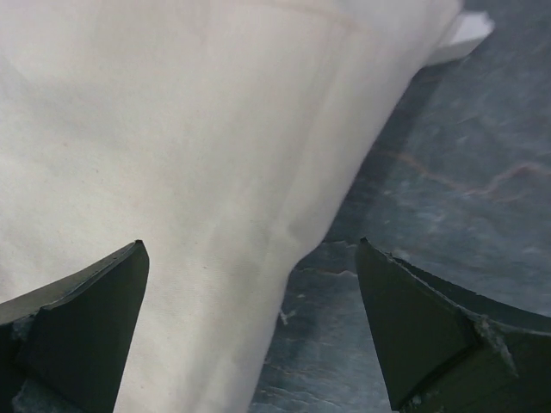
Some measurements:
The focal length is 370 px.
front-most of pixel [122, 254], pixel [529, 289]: pixel [122, 254]
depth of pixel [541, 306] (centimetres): 27.8
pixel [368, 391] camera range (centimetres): 27.4
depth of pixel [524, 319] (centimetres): 7.7
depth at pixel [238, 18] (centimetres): 23.1
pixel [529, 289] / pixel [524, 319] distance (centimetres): 24.5
